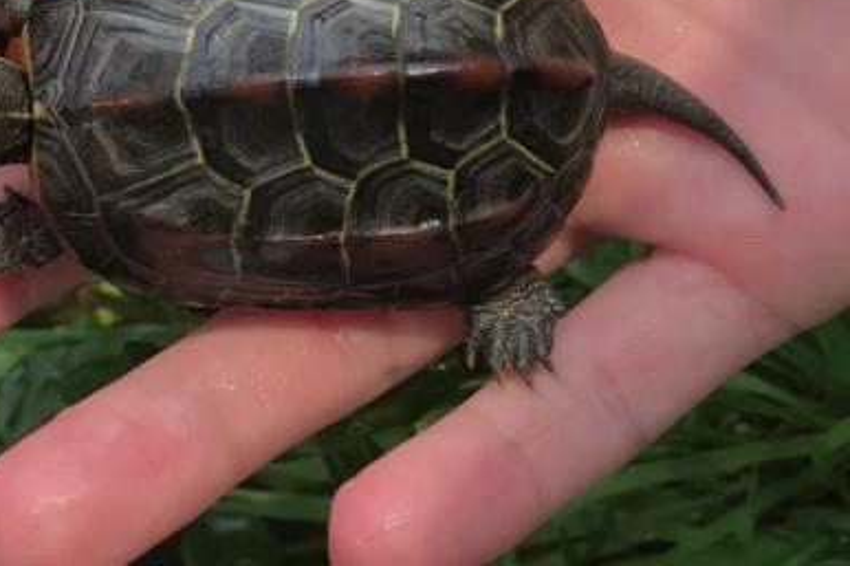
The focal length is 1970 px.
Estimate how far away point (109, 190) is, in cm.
24.1
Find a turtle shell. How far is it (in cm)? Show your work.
Pixel: (315, 95)
Opposite edges: (38, 109), (606, 82)
Size in pixels = √((606 - 38)² + (109 - 82)²) = 569 px
Physical size ≈ 6.9 cm
Depth = focal length · physical size / size in pixels = 1970 · 6.9 / 569 = 23.9 cm
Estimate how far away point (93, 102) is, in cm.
23.9
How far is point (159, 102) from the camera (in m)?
0.23
